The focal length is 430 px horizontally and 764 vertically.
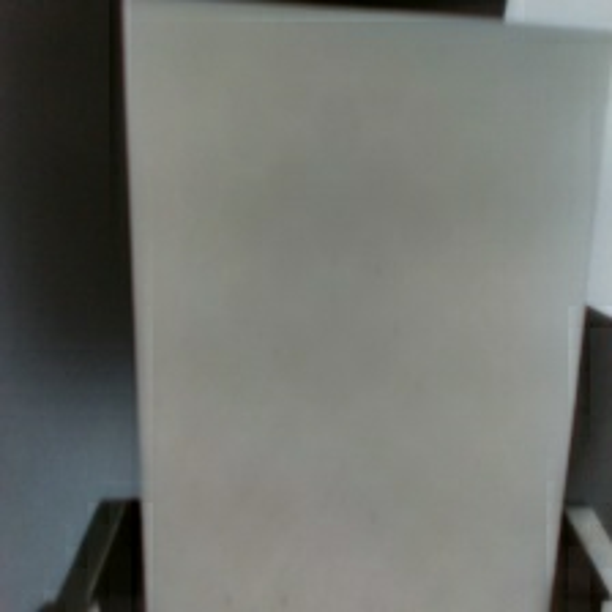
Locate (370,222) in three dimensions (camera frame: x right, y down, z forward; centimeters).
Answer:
(1.0, -0.7, 7.0)

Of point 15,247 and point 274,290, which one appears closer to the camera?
point 274,290

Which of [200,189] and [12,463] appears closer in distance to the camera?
[200,189]

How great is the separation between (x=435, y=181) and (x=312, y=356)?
0.085 ft

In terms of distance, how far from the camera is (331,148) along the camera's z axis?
0.068 m

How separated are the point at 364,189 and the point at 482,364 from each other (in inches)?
1.08

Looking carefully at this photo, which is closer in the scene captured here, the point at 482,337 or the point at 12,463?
the point at 482,337

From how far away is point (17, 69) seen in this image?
10.5 cm

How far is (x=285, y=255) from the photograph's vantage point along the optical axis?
7.0cm

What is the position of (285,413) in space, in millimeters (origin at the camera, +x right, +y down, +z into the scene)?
(-4, 11, 74)

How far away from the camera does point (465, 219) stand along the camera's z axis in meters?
0.071

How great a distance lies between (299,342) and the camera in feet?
0.237

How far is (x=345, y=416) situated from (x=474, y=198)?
0.030 m

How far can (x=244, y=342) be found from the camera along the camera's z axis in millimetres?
72

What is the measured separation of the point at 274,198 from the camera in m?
0.069

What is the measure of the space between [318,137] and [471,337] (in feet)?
0.107

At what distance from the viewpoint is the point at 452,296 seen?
7.3 centimetres

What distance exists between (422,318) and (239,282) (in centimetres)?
3.1

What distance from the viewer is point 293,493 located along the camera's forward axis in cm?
7.7

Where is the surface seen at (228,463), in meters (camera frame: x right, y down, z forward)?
(-0.014, 0.016, 0.075)
